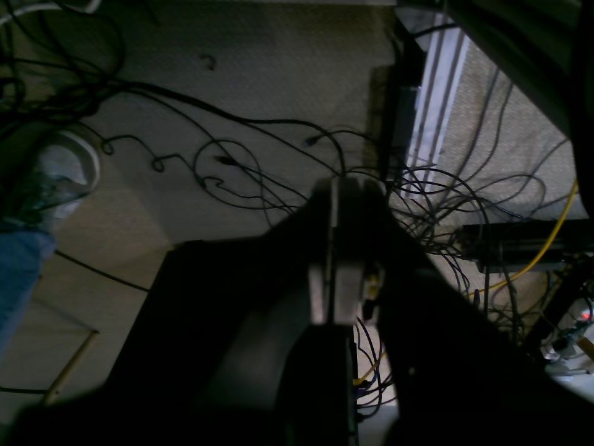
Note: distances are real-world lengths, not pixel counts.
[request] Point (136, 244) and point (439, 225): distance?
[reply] Roughly 80.6 cm in a straight line.
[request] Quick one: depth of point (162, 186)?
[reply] Its depth is about 82.4 cm.
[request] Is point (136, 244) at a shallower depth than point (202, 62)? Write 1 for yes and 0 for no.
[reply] 0
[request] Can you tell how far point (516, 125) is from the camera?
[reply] That's 61.6 cm.
